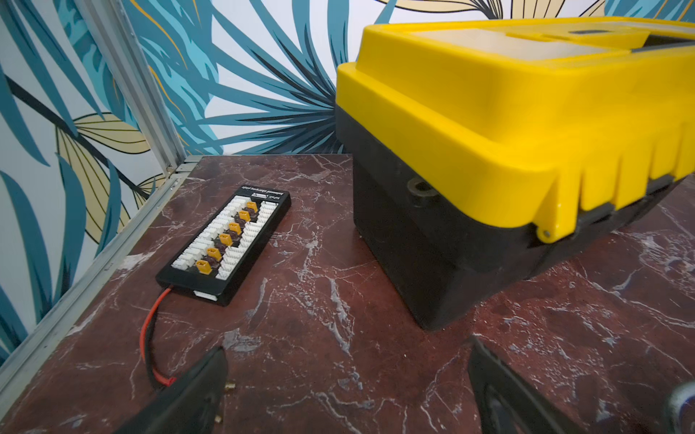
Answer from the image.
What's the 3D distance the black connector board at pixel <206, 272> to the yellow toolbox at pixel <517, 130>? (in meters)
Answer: Around 0.245 meters.
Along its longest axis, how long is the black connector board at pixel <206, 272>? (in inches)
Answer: Around 5.7 inches.
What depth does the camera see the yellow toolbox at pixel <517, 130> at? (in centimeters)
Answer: Around 9.1 centimeters.
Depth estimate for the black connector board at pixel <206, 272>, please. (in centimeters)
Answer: Around 22.2 centimeters.
